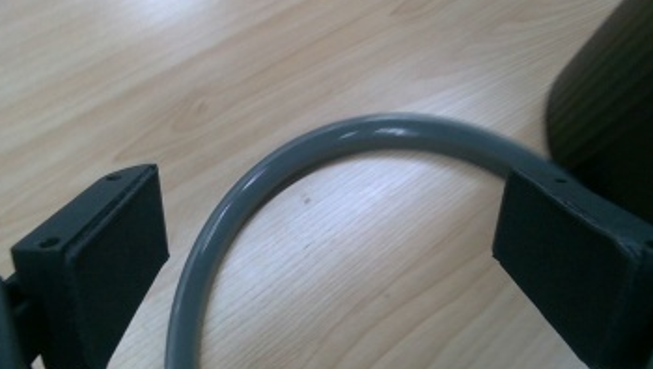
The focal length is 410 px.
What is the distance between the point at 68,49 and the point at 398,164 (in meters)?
0.23

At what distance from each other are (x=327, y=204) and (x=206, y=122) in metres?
0.09

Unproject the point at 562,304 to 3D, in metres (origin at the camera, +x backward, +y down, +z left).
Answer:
(-0.080, 0.024, -0.046)

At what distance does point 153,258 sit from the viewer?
0.09 metres

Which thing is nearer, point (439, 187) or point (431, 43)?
point (439, 187)

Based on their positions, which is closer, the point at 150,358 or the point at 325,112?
the point at 150,358

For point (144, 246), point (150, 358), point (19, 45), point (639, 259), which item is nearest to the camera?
point (639, 259)

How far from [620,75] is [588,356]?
0.20 m

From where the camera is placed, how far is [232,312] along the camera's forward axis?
0.685 feet

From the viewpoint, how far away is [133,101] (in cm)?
25.3

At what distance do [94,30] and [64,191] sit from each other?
0.12 metres

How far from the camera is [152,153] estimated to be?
24.0 centimetres

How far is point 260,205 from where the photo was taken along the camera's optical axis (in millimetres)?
234

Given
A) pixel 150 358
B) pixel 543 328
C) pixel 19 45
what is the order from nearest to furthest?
1. pixel 150 358
2. pixel 543 328
3. pixel 19 45

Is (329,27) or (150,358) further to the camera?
(329,27)

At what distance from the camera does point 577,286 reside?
76mm

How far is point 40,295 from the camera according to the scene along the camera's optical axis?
0.207ft

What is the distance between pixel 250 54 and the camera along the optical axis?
0.28m

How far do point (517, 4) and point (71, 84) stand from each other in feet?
1.07

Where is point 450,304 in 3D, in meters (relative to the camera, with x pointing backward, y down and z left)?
(-0.223, 0.066, -0.068)

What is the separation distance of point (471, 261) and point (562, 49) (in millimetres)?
184

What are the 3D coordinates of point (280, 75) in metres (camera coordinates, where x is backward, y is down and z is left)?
(-0.272, -0.073, 0.031)

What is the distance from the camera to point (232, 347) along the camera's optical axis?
202 millimetres
